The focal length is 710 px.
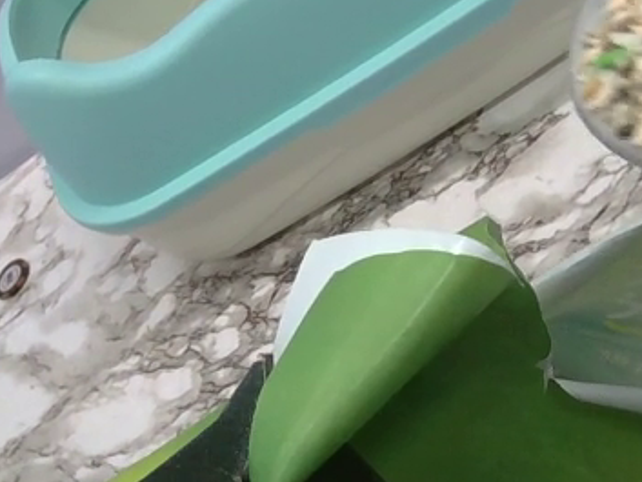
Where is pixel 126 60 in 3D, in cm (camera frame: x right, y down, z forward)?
(-10.4, -9.5, 38.4)

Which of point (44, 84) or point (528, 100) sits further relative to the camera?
point (528, 100)

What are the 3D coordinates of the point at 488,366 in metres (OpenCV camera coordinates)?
(0.027, 0.020, 0.113)

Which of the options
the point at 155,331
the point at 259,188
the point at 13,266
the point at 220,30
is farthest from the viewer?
the point at 13,266

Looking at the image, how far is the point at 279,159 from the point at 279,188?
29 millimetres

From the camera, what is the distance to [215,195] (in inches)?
16.79

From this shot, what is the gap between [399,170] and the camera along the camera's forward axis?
1.559 feet

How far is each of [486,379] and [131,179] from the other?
0.337 m

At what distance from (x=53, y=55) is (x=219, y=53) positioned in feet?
0.838

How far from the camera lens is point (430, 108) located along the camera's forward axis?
43.6 centimetres

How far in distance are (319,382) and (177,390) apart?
39.8cm

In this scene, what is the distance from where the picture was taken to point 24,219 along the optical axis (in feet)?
2.201

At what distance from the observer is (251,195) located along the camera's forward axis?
0.440 m

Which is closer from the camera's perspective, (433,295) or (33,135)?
(433,295)

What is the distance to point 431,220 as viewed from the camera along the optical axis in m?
0.440

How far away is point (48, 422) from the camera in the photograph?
1.667ft

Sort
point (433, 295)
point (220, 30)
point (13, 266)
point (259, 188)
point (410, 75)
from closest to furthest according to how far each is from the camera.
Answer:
point (433, 295)
point (220, 30)
point (410, 75)
point (259, 188)
point (13, 266)

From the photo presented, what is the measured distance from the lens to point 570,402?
4.72 inches

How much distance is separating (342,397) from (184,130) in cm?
33.5

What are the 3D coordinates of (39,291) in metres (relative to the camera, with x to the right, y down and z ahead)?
(-0.239, 0.043, 0.599)

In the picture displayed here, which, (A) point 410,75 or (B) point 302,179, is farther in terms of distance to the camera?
(B) point 302,179

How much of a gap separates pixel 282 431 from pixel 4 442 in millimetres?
507

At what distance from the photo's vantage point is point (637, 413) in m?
0.123
